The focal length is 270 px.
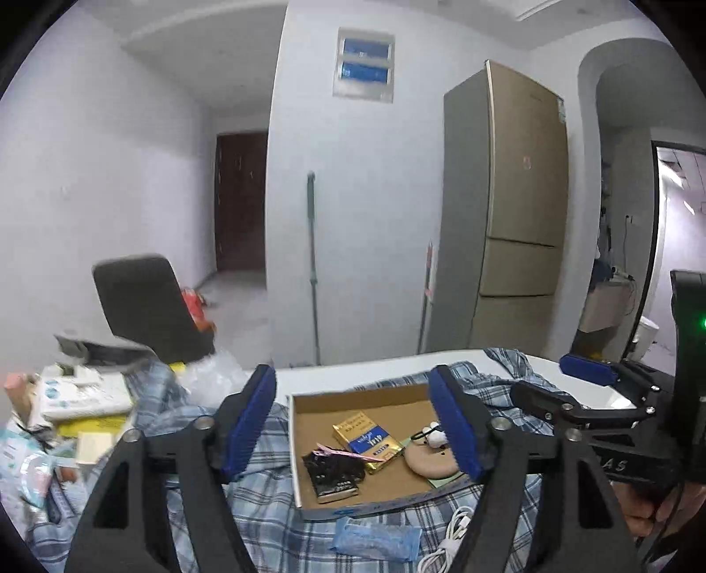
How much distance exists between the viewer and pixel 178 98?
73.54 inches

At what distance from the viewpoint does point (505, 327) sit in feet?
3.75

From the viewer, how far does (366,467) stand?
289 mm

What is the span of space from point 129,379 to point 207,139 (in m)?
3.90

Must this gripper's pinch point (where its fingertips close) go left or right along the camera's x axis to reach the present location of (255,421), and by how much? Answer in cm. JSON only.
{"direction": "left", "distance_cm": 3.6}

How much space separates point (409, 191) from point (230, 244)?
3271 millimetres

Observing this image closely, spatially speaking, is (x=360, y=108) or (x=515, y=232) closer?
(x=515, y=232)

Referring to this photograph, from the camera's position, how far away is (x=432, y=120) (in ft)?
4.08

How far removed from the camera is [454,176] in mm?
1239

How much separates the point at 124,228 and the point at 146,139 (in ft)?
2.81

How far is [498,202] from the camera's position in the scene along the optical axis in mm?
945

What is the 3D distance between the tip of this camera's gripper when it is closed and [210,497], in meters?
0.09

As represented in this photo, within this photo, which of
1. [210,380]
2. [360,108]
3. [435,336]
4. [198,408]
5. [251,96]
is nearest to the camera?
[198,408]

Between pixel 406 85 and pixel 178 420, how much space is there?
5.573ft

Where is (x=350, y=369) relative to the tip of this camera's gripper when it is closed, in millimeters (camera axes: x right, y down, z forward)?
(-5, 108, 397)

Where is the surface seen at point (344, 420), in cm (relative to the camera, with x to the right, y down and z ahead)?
(-1.2, 18.3, 37.7)

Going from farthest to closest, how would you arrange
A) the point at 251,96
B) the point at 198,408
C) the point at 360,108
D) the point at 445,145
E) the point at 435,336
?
the point at 251,96 > the point at 435,336 > the point at 445,145 > the point at 360,108 > the point at 198,408

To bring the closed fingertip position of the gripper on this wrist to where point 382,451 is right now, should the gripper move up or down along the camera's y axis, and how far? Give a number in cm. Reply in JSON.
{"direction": "down", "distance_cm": 16.2}

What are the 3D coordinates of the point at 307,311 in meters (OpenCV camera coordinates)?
(-0.252, 0.079, 1.497)

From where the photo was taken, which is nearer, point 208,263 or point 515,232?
point 515,232

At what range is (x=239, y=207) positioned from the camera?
3636 millimetres

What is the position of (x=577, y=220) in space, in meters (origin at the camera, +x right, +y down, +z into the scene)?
(1.327, -0.458, 1.143)

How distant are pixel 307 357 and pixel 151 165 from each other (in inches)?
88.60

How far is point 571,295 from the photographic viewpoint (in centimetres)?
129.2

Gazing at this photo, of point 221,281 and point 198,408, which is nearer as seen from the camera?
point 198,408

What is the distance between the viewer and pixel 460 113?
3.470 feet

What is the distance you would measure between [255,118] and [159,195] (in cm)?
209.3
